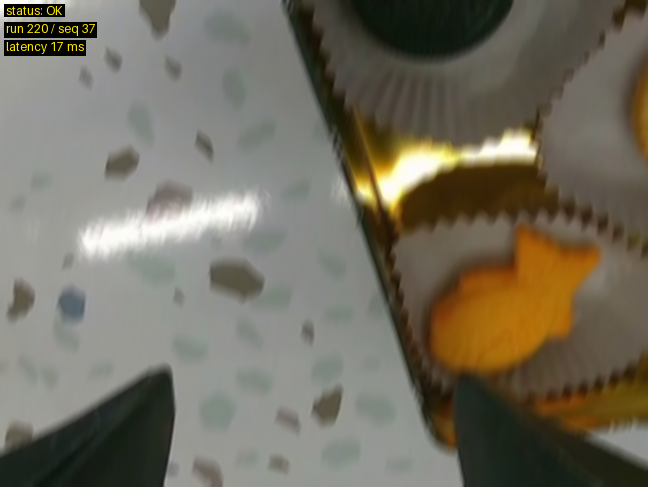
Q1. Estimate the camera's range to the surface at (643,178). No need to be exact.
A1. ~8 inches

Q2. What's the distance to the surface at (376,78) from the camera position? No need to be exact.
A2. ~7 inches

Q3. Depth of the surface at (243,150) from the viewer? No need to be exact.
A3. ~9 inches

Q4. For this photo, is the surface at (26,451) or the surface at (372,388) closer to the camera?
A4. The surface at (26,451)

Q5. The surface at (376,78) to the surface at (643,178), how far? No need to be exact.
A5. ~3 inches

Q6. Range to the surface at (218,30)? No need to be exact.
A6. ~8 inches

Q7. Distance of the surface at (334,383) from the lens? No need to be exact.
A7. ~10 inches

